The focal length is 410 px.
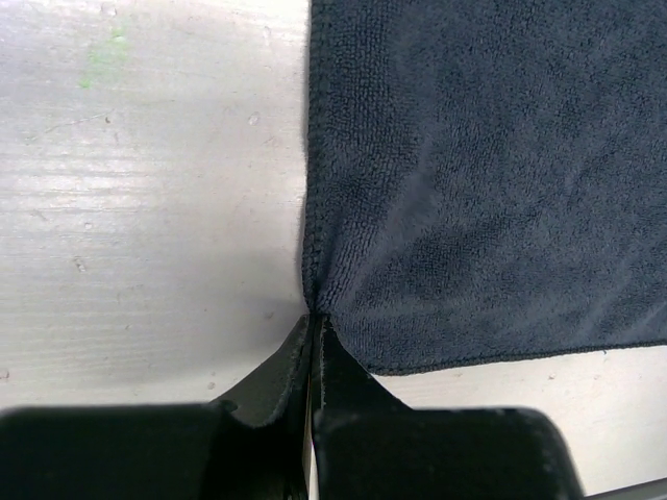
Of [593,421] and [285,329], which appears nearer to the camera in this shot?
[285,329]

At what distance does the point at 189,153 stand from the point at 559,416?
227 mm

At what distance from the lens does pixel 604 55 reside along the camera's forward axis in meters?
0.135

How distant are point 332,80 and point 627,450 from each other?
11.48 inches

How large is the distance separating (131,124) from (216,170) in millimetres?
25

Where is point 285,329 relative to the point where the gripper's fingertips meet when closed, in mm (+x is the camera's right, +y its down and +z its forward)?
(-12, 4, 2)

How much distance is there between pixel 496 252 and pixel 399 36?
8.5cm

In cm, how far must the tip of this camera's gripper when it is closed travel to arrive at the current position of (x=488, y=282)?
6.9

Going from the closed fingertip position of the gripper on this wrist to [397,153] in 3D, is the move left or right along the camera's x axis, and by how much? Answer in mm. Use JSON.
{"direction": "right", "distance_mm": 27}

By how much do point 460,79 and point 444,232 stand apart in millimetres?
51

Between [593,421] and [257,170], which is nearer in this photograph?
[257,170]

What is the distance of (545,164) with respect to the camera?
0.477ft

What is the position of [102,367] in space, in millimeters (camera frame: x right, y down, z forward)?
(-81, 39, 137)

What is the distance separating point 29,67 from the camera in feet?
0.322

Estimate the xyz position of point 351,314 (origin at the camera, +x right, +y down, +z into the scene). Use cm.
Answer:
(0.4, 2.3, 15.1)

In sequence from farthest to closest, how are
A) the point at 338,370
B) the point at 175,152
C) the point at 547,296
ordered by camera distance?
the point at 547,296, the point at 175,152, the point at 338,370

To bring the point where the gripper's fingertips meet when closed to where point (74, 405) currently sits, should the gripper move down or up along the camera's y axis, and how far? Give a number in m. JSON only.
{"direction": "down", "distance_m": 0.029}

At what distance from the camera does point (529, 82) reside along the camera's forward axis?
0.132m

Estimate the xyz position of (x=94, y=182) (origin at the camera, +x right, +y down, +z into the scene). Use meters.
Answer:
(-0.069, -0.020, 0.113)

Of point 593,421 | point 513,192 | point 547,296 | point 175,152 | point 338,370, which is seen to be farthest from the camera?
point 593,421

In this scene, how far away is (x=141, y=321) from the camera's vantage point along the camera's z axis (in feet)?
0.438

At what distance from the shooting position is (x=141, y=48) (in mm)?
103

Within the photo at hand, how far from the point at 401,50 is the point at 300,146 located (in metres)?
0.041

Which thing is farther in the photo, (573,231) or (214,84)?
(573,231)

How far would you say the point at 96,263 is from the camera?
122 millimetres

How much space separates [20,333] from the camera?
0.125 meters

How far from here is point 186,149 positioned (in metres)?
0.115
